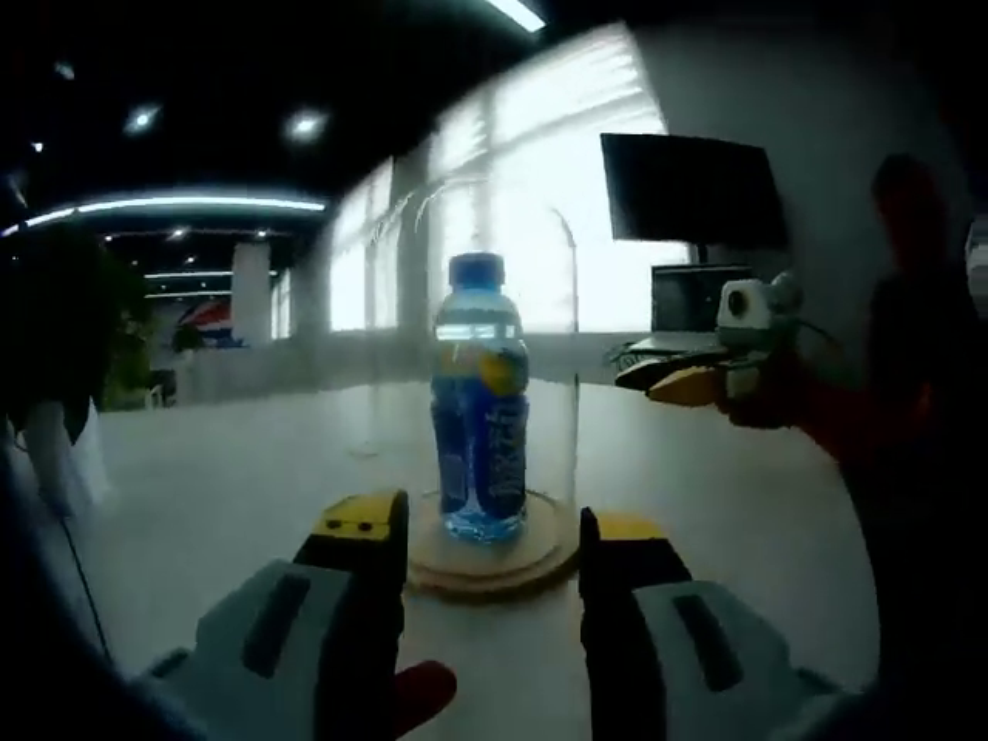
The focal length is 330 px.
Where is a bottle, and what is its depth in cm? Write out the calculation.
Pixel: (482, 355)
Edge pixels: (433, 397), (525, 397)
Apparent size = 525 − 433 = 92 px
Physical size ≈ 6.2 cm
Depth = focal length × physical size / apparent size = 330 × 6.2 / 92 = 22.2 cm
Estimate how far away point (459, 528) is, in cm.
22.1
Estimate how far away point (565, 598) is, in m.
0.165
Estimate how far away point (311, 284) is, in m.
4.237
